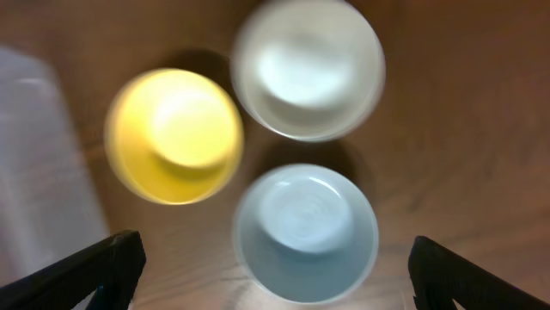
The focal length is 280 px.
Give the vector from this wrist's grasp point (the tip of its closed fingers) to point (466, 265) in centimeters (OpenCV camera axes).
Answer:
(4.8, -0.7, -2.6)

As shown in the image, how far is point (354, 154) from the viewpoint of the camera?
0.273 m

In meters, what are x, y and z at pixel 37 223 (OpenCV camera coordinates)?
(-0.267, 0.079, 0.314)

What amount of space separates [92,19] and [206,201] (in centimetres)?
23.1

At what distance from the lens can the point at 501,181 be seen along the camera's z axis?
0.259m

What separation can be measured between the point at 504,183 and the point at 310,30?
0.766 feet

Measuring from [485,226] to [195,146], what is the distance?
11.55 inches

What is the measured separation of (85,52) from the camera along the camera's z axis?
11.81 inches

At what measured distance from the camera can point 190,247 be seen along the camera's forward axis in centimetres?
29.5

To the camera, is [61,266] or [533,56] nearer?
[61,266]

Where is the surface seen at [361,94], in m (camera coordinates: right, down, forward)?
(0.084, -0.056, 0.263)

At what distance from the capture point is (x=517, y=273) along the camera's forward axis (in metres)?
0.260

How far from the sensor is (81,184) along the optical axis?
306 millimetres

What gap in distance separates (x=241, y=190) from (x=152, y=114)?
120 mm

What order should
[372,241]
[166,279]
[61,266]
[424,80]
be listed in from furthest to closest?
[166,279], [424,80], [372,241], [61,266]

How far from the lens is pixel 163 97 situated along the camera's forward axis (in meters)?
0.280

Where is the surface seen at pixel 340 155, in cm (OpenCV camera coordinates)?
(6.7, 0.2, 27.4)

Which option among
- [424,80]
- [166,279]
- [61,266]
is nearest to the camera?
[61,266]

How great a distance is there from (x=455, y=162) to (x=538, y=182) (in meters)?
0.075

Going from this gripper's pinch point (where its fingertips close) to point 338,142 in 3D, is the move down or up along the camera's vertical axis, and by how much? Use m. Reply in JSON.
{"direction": "up", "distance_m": 0.046}

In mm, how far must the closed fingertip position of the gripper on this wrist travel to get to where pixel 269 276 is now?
184

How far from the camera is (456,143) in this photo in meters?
0.262

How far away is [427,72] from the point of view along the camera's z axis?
0.862 feet

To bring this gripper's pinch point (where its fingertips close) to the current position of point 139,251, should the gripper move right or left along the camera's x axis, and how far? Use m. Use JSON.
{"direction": "left", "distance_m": 0.047}

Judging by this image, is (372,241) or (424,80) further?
(424,80)

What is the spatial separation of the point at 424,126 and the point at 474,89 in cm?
5.5
